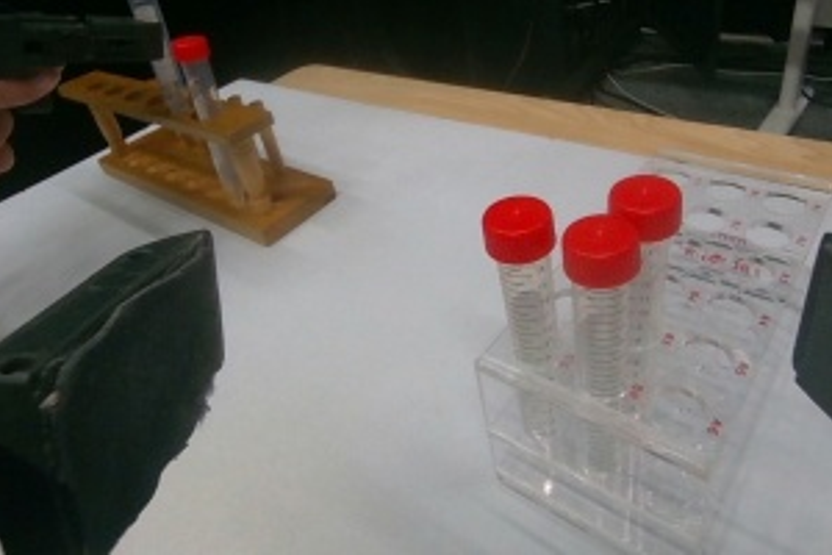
Hit the wooden tube rack at pixel (162, 162) from its right side, as seen in the image: would it move toward the picture's middle?
no
Does hugging the left side of the frame give more or less clearance from the wooden tube rack at pixel (162, 162) than hugging the right side?
less
